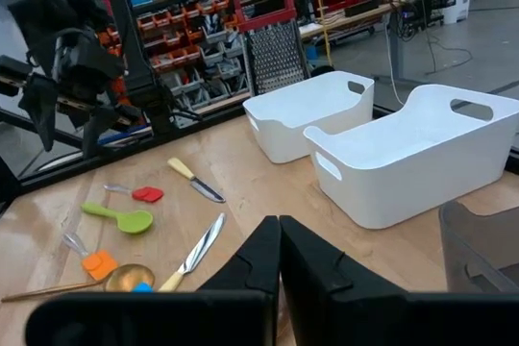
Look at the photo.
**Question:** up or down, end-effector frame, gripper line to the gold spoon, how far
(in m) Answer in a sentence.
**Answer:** The gripper-frame vertical offset from the gripper line to the gold spoon comes out to 0.176 metres down.

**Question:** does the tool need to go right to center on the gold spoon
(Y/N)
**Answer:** N.

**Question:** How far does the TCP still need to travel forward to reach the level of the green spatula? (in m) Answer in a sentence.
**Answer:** Ignoring sideways offset, the green spatula is ahead of the fingertips along the gripper's axis by 0.297 metres.

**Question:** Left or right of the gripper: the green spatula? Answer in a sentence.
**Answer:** Relative to the end effector, the green spatula falls on the left.

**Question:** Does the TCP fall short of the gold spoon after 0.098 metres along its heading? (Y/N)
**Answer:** Y.

